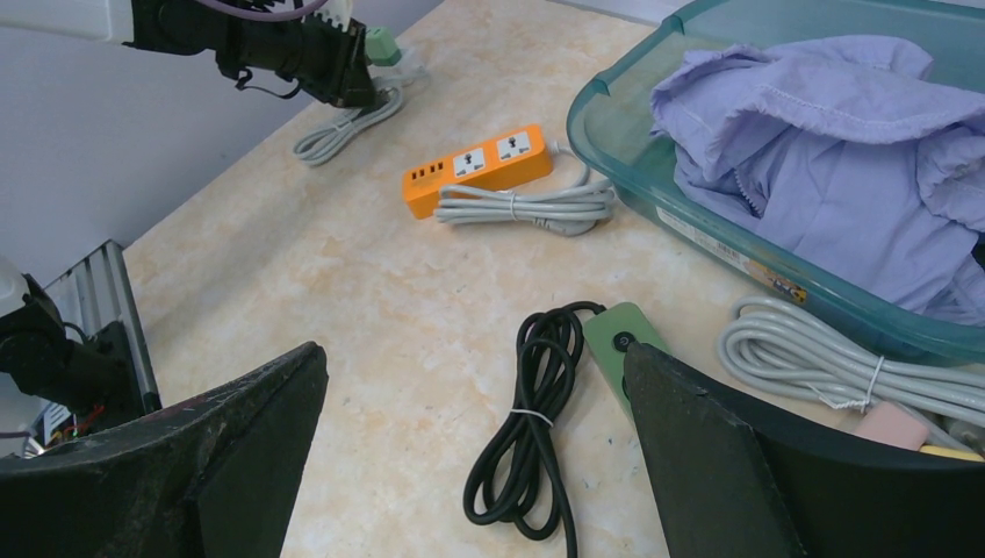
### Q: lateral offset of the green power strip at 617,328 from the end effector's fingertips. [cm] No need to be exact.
9 cm to the right, roughly.

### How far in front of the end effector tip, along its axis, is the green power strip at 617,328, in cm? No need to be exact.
About 13 cm.

